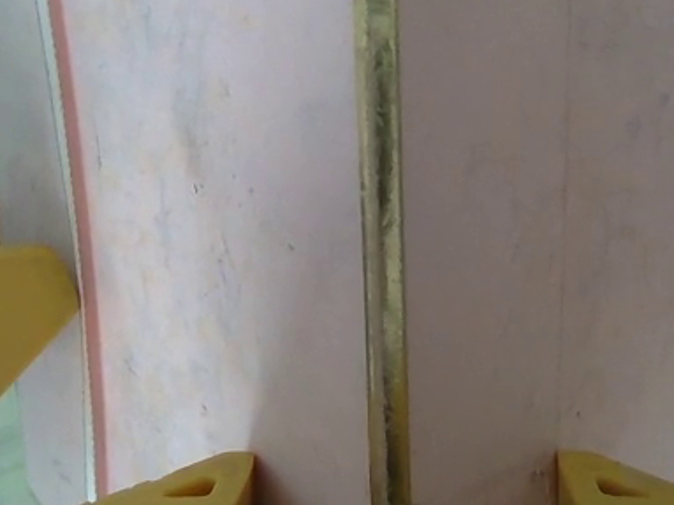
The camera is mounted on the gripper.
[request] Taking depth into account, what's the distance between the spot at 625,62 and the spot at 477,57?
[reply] Estimated: 2.9 cm.
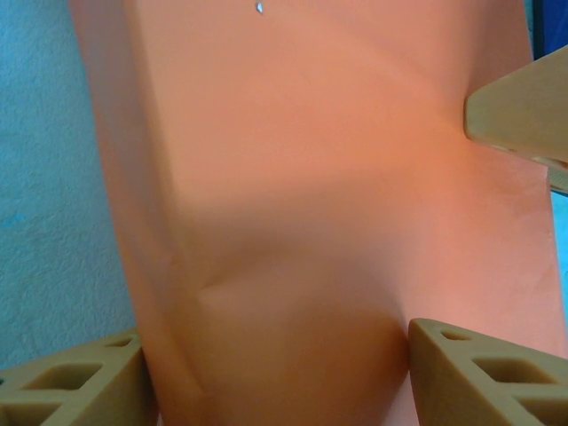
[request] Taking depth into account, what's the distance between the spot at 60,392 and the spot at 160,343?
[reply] Estimated: 1.8 cm.
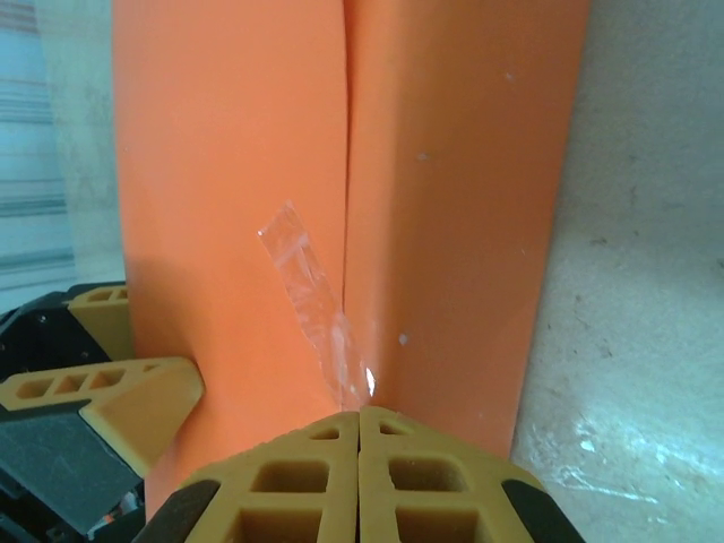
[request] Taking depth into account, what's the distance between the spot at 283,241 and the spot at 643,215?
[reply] Estimated: 9.0 cm.
